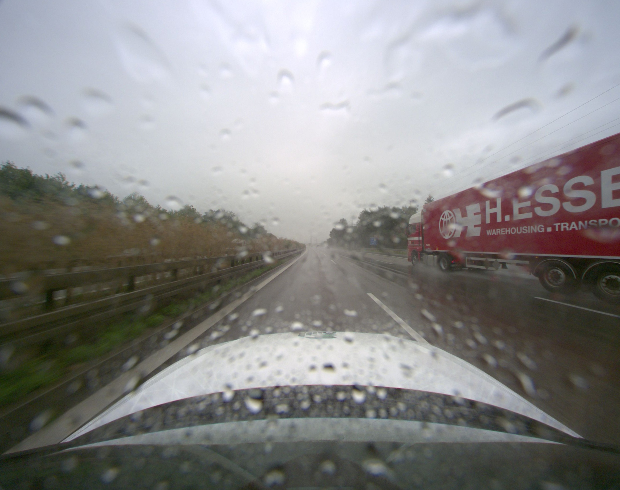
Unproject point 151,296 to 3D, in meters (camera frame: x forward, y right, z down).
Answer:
(4.40, -3.09, 0.99)

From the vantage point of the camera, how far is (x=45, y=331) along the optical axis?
267 cm

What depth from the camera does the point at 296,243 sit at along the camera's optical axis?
45462 millimetres

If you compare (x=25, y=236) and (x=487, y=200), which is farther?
(x=487, y=200)

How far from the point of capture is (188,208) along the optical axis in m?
77.9

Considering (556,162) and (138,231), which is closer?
(138,231)

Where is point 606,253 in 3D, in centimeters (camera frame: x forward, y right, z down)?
(567, 713, 23)

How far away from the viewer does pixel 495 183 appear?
898 cm

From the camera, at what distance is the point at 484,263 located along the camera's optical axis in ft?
31.4

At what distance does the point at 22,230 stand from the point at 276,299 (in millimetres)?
4824

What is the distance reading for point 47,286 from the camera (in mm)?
2852

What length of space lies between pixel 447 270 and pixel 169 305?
34.3 feet

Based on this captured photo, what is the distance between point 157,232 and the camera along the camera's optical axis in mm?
5678

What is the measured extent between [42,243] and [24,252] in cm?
40

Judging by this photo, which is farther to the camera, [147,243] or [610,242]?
[610,242]

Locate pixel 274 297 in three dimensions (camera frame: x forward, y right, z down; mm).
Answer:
(7011, -1205, 1596)

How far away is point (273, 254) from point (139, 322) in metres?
18.2

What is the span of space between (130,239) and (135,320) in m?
1.74

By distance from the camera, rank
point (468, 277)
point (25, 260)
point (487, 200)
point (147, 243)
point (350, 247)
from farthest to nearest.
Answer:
point (350, 247), point (468, 277), point (487, 200), point (147, 243), point (25, 260)

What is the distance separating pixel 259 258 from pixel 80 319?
13.9 meters

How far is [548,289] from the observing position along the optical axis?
265 inches

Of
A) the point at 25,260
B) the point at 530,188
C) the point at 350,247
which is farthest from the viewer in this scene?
the point at 350,247

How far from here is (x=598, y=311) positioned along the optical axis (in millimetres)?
4885
